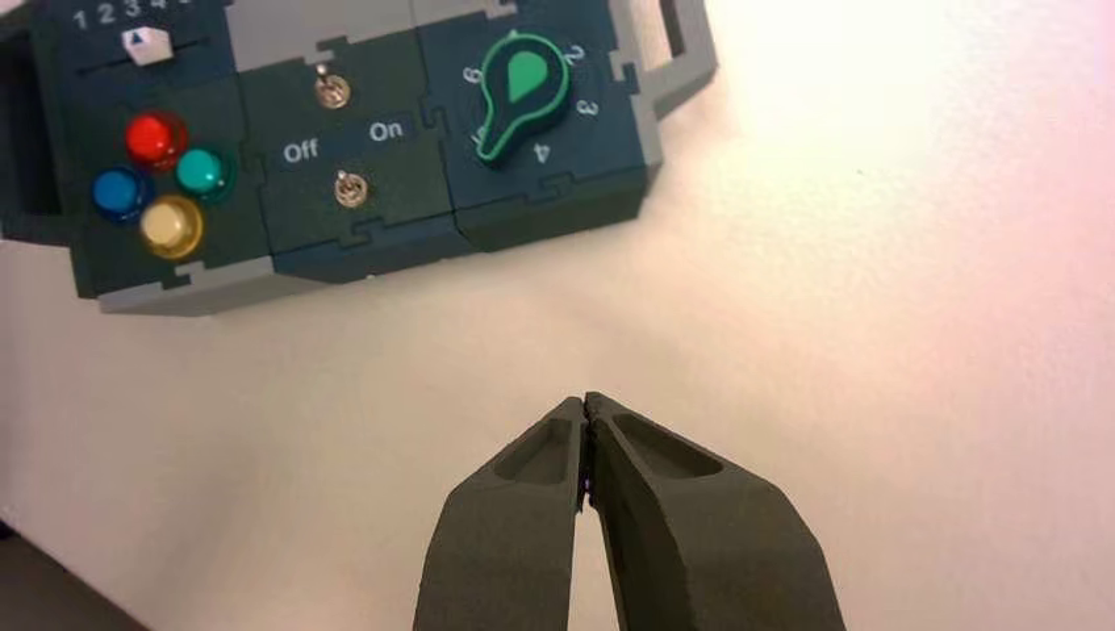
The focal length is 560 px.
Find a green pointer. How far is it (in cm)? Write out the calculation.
Pixel: (523, 69)
Edges: (484, 96), (567, 101)
Size in the image = √((567 − 484)² + (101 − 96)²) = 83 px
True size ≈ 4.0 cm
Depth = focal length × true size ÷ size in the image = 560 × 4.0 ÷ 83 = 27.0 cm
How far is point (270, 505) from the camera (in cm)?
37.3
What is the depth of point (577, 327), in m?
0.366
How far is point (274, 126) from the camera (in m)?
0.294
